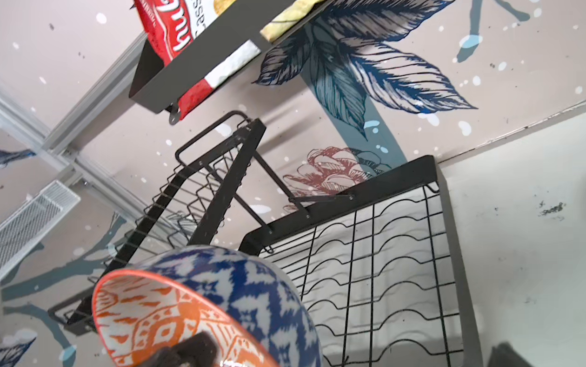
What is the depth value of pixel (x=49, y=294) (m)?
About 0.684 m.
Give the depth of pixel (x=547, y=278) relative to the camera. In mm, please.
About 301 mm.
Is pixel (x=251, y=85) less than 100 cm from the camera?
Yes.
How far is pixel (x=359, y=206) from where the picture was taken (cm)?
About 54.0 cm.
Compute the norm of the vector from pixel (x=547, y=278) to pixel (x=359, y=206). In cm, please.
About 28.9 cm.
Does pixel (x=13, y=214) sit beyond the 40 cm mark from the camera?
Yes.
